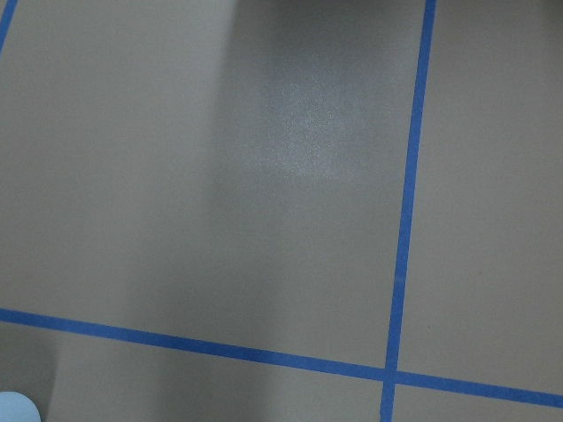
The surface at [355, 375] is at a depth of 33.6cm.
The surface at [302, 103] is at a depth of 37.9cm.
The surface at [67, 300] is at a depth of 34.4cm.
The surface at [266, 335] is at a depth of 34.1cm.
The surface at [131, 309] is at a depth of 34.3cm.
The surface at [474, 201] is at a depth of 36.3cm.
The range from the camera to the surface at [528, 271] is 35.2cm.
